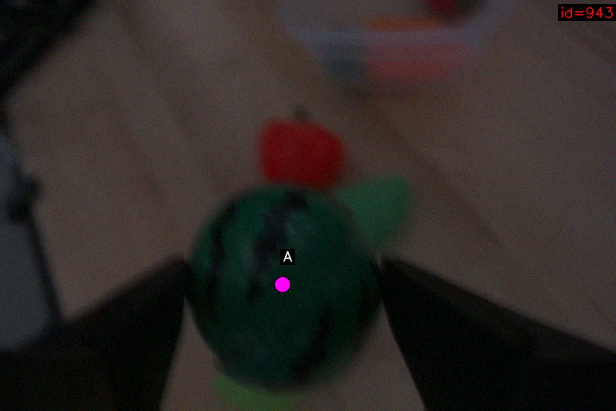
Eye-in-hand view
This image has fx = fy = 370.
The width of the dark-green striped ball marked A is 5.2 centimeters.
